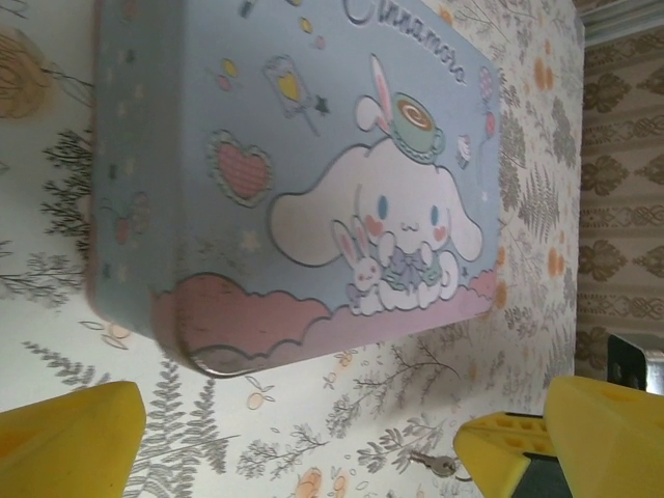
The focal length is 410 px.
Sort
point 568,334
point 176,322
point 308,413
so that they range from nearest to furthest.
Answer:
point 176,322 < point 308,413 < point 568,334

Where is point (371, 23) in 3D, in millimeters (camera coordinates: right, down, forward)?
(12, -75, 132)

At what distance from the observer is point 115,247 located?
11.8 cm

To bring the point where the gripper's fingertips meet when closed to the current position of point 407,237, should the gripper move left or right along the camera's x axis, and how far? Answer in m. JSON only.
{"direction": "right", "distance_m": 0.025}

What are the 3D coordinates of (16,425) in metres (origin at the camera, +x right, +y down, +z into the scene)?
(-0.057, 0.032, 0.072)

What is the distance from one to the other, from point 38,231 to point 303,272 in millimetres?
90

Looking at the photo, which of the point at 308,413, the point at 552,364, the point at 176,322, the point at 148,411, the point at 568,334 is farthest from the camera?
the point at 568,334

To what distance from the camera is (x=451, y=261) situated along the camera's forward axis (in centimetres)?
17.6

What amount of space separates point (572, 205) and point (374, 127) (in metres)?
0.584

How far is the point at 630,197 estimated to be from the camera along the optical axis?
0.632m

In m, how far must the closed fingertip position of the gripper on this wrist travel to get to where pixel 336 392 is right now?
0.147

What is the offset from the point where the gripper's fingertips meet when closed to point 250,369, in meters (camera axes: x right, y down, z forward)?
(-0.023, -0.004, 0.007)

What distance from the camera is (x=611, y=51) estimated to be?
67.5 centimetres

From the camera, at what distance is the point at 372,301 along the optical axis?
135 mm

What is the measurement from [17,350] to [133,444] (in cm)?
6.5

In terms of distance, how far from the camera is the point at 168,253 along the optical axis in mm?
90

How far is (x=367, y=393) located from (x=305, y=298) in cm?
16.2

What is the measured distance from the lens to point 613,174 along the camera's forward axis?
65.1 centimetres

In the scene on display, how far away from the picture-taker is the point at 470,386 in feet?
1.172

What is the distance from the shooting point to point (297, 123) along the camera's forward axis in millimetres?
110

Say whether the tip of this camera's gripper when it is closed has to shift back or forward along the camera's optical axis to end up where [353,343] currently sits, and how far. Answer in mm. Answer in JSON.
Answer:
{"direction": "forward", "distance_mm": 35}

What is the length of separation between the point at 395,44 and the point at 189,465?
184 millimetres

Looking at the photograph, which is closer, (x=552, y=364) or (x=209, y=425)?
(x=209, y=425)

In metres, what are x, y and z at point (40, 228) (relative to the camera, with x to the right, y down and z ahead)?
(-0.096, -0.007, 0.130)

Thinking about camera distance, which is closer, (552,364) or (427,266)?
(427,266)
